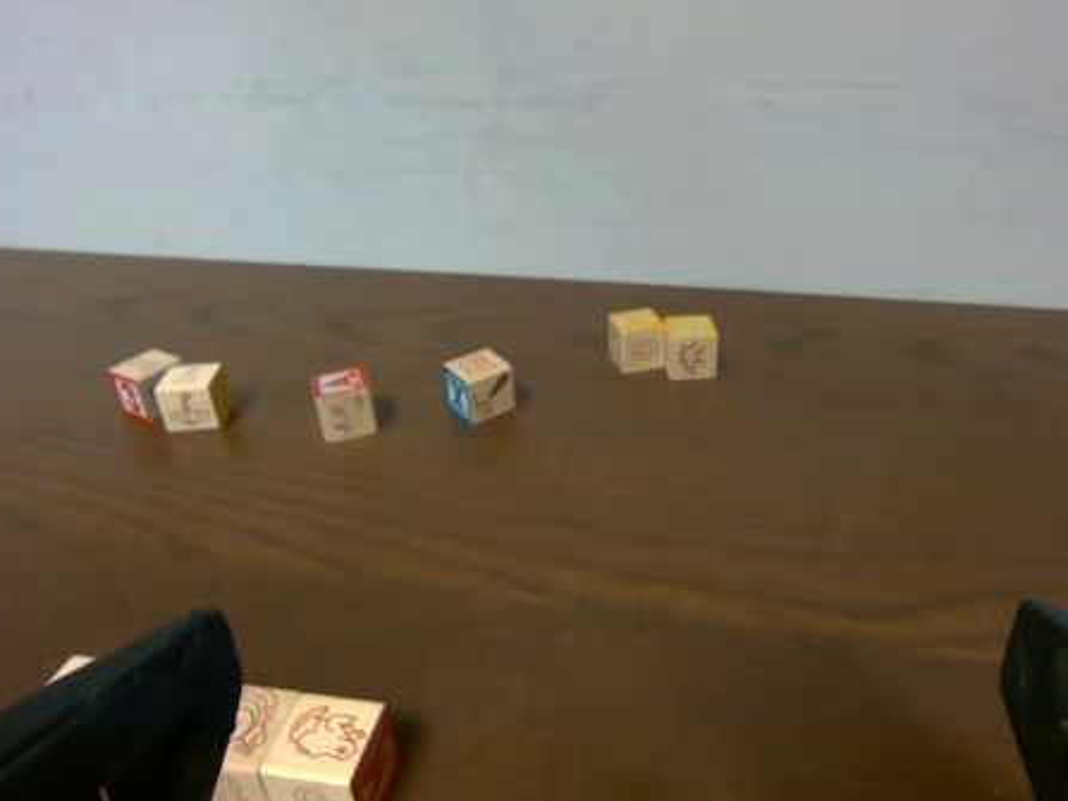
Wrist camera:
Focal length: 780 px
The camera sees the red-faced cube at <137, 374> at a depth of 44.8 cm.
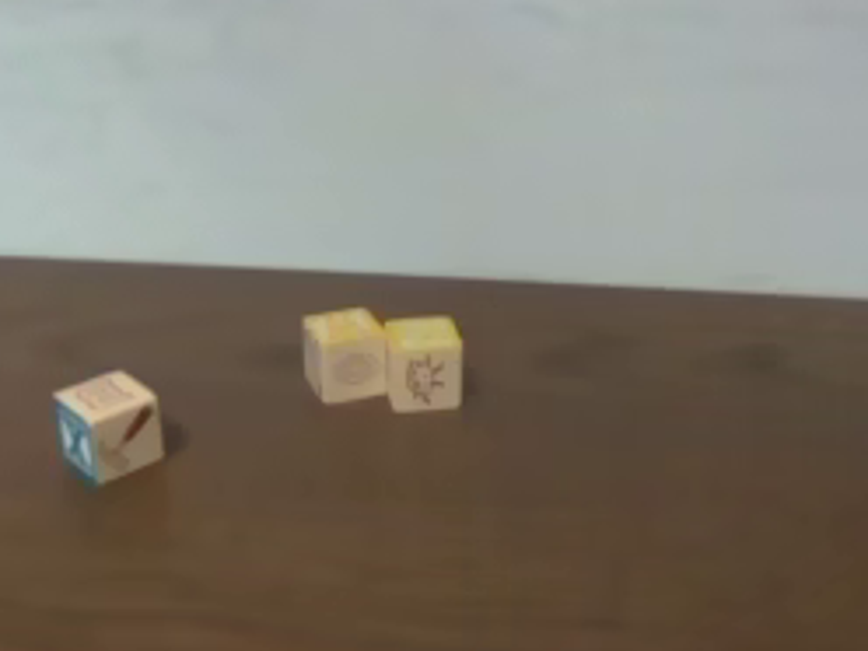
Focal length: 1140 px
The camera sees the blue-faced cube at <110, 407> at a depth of 42.4 cm.
